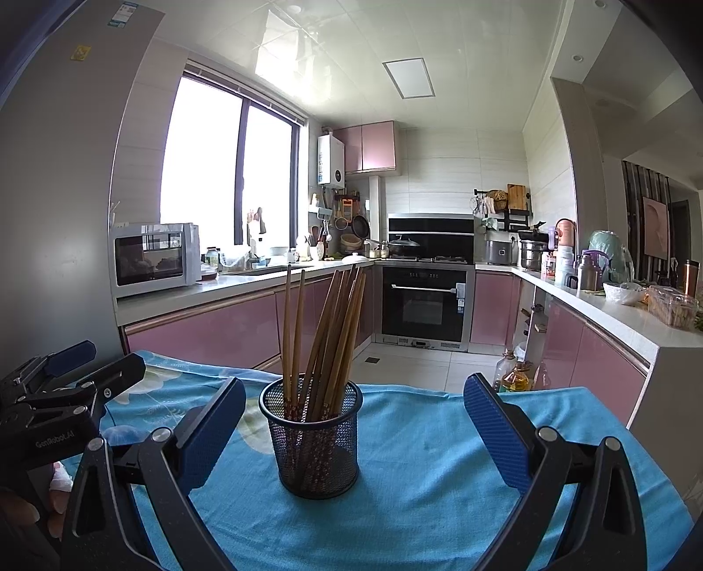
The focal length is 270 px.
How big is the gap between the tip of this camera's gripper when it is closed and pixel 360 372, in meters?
1.913

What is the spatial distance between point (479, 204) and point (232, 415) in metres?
2.846

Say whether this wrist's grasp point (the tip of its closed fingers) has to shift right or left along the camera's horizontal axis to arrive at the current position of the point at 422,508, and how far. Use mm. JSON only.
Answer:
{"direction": "right", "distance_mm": 61}

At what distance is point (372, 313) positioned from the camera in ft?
8.210

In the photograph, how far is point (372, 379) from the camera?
73.55 inches

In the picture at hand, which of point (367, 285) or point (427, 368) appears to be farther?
point (367, 285)

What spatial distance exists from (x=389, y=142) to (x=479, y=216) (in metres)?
1.180

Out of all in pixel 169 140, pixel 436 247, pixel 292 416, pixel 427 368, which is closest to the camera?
pixel 292 416

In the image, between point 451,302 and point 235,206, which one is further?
point 451,302

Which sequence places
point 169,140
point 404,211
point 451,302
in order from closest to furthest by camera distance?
point 169,140 < point 451,302 < point 404,211

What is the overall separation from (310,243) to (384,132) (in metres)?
1.415

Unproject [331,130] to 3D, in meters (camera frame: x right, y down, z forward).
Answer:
(-0.219, -1.800, 2.378)

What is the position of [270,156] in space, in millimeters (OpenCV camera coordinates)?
(-711, -1271, 1998)

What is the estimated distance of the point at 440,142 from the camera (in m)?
2.412

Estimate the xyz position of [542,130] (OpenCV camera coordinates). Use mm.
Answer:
(1517, -1388, 1413)

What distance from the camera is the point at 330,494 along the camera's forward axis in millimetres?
203

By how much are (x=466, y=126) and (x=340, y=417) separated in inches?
120.77

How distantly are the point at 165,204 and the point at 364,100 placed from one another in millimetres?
1870

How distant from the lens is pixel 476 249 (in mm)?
2471

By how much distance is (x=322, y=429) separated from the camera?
183mm

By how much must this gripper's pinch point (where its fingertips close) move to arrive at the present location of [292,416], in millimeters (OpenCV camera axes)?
(-57, 67, 101)

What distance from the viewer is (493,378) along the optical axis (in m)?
1.750

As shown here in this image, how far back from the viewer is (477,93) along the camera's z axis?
153.7cm

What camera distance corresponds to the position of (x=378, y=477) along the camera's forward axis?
0.229 meters

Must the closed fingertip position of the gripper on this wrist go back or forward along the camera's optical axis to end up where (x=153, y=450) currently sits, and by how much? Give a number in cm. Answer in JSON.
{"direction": "back", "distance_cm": 7.6}

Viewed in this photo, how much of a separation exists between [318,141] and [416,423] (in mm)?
2710

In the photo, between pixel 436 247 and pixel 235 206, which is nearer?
pixel 235 206
